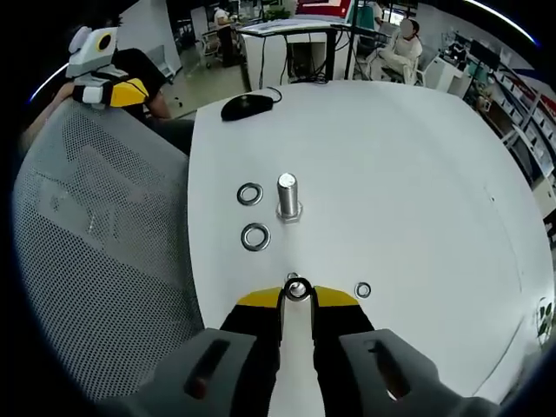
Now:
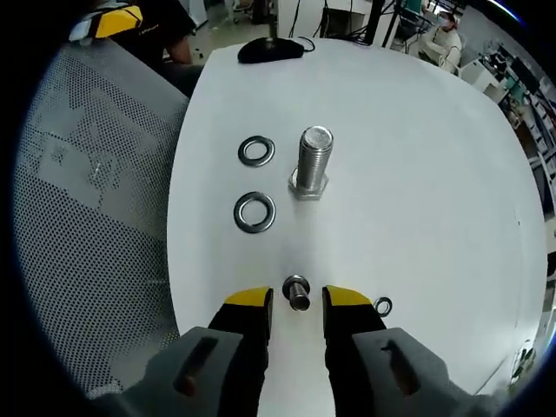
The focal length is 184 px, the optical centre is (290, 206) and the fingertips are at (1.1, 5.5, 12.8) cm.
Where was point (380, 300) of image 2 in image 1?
[360, 284]
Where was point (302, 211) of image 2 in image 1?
[288, 231]
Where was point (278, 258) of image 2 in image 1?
[276, 266]
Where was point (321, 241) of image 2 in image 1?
[305, 249]
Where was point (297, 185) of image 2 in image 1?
[282, 213]
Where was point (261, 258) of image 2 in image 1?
[265, 267]
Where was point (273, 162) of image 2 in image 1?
[263, 200]
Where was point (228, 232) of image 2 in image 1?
[238, 253]
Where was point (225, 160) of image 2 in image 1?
[227, 203]
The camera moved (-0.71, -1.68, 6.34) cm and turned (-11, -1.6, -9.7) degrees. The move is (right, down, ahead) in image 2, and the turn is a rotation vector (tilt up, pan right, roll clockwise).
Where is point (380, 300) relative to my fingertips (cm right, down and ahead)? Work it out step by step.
Match in image 1: (360, 284)
Lens distortion: too large to triangulate
Depth ≈ 12.9 cm
Right of the camera ≈ 7.7 cm
Down from the camera ≈ 8.0 cm
Offset = (right, down, depth) - fingertips = (7.7, 8.0, 12.9) - (1.1, 5.5, 12.8) = (6.6, 2.5, 0.1) cm
Is that point where the fingertips would close? no
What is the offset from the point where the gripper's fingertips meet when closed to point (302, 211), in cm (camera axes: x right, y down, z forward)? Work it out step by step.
Match in image 1: (288, 231)
Lens distortion: small
Corrected for the turn = (288, 231) rotated by (11, 1.6, 9.7) degrees = (292, 195)
Shift in y = 195 - 211 = -16 px
Pixels from centre = 195 - 206 = -11 px
Depth = (focal length * move down - pixels from centre * move ahead) / shift = (184 * (-1.68) - (-11) * 6.34) / (-16) = (-309.12 - (-69.74)) / (-16) = -239.38 / (-16) = 15.0 cm
Right of the camera = (x - centre x) * depth / focal length = (302 - 290) * 15.0 / 184 = 1.0 cm
Down from the camera = (y - centre y) * depth / focal length = (211 - 206) * 15.0 / 184 = 0.4 cm
Offset = (right, down, depth) - fingertips = (1.0, 0.4, 15.0) - (1.1, 5.5, 12.8) = (-0.1, -5.1, 2.2) cm
Is that point where the fingertips would close? no
